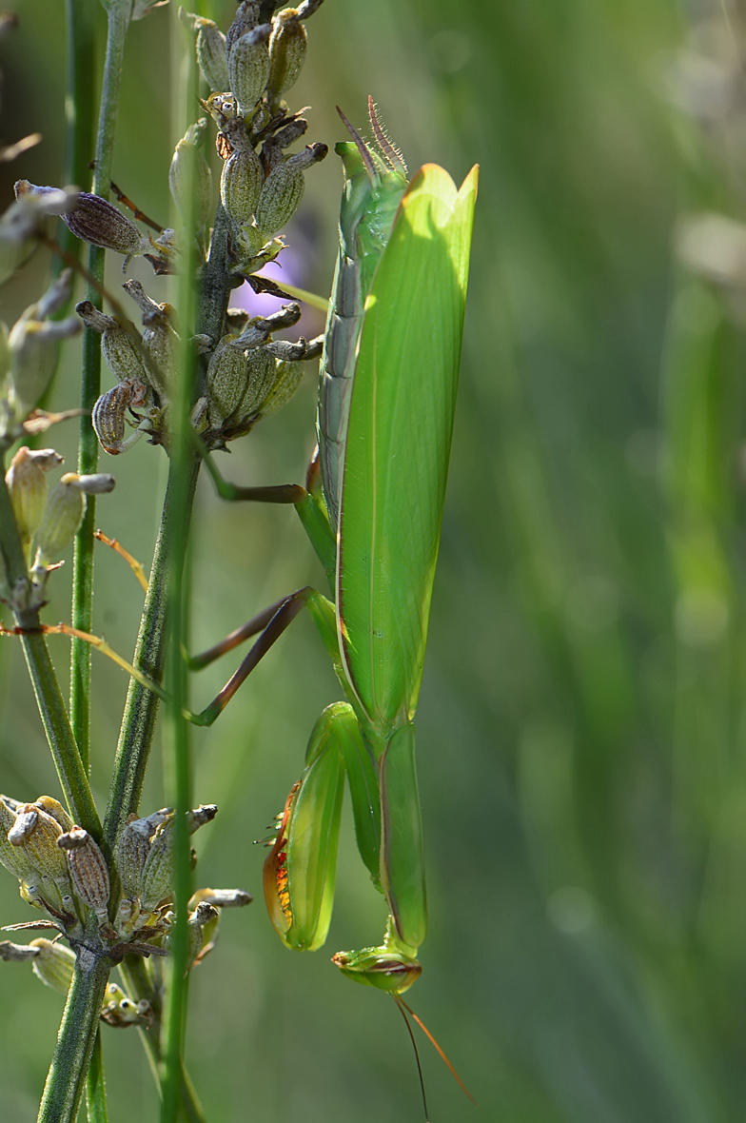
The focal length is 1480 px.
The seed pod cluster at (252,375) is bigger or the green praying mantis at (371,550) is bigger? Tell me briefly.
bigger is the green praying mantis
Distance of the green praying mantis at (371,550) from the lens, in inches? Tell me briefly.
Roughly 5.2 inches.
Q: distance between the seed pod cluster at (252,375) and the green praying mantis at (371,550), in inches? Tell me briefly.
They're about 1.4 inches apart.
